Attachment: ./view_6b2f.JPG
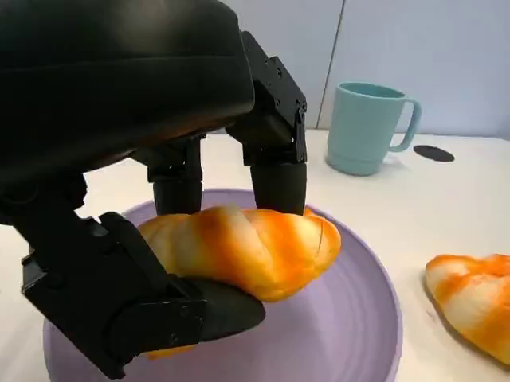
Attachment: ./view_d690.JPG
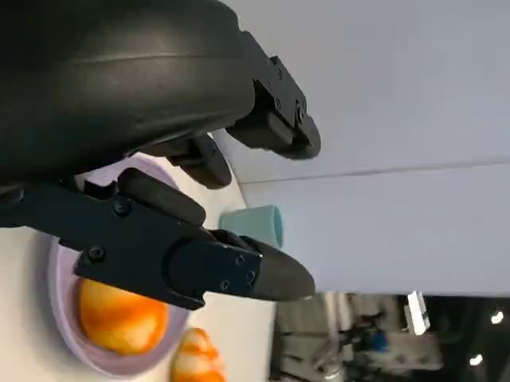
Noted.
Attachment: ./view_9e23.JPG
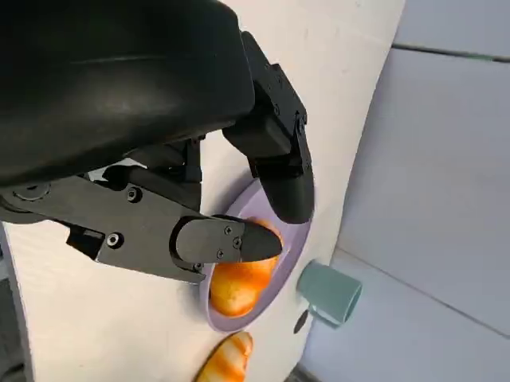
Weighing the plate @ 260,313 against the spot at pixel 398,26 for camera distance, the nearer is the plate @ 260,313.
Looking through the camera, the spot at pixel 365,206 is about 60.1 cm away.
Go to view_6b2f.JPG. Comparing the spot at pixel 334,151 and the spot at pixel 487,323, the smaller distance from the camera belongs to the spot at pixel 487,323.
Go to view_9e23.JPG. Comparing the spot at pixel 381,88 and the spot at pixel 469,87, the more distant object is the spot at pixel 381,88.
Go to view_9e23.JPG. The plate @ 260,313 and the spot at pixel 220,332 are 7.8 cm apart.
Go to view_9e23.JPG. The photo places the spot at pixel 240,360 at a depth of 38.3 cm.
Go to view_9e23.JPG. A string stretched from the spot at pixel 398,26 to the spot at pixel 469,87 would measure 14.8 cm.
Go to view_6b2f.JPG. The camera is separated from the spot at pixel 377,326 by 17.7 cm.
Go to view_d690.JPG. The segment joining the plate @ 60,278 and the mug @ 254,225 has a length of 31.9 cm.
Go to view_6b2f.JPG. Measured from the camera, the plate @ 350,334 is 18.2 cm away.
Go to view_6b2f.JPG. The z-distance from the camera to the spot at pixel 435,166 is 41.7 cm.
